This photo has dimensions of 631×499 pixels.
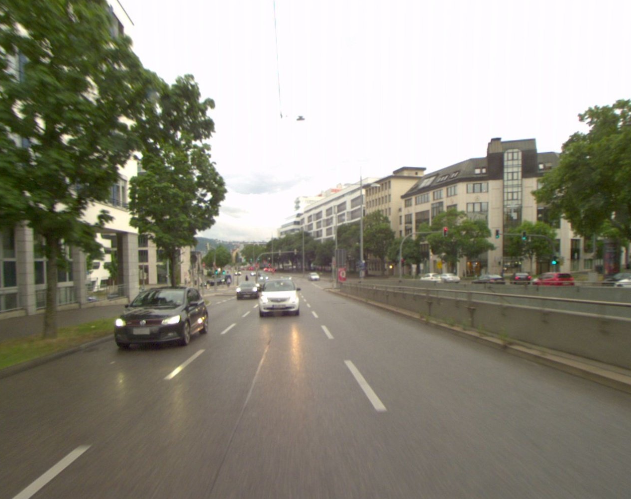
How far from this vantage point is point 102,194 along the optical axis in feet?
39.3

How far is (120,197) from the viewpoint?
32.8m

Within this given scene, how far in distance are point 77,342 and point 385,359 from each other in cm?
836

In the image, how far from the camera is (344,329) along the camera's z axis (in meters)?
13.9

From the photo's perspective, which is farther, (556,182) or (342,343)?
(556,182)

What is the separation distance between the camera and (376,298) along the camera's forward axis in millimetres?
24194

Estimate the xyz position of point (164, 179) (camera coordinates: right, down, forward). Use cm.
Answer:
(-733, -329, 2172)

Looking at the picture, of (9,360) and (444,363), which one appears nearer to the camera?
(444,363)

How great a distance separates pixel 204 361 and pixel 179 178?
14207mm

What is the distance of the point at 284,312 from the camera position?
1822 centimetres

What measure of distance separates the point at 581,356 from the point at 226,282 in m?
71.2

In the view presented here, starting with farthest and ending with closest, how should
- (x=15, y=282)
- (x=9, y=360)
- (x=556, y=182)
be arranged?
(x=556, y=182) > (x=15, y=282) > (x=9, y=360)

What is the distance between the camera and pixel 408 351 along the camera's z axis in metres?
9.79

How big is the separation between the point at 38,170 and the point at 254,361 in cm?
616

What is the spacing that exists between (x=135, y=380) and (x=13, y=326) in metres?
11.2

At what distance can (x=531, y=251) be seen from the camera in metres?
74.7

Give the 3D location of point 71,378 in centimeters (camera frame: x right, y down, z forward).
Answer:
(-440, 232, 779)

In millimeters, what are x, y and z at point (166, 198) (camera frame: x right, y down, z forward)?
(-7716, -2540, 23108)

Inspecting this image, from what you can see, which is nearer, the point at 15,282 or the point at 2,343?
the point at 2,343

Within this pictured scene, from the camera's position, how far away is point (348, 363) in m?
8.59

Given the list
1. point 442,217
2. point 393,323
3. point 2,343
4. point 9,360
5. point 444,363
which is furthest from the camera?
point 442,217

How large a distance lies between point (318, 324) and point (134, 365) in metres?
7.60

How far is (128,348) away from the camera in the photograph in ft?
32.6
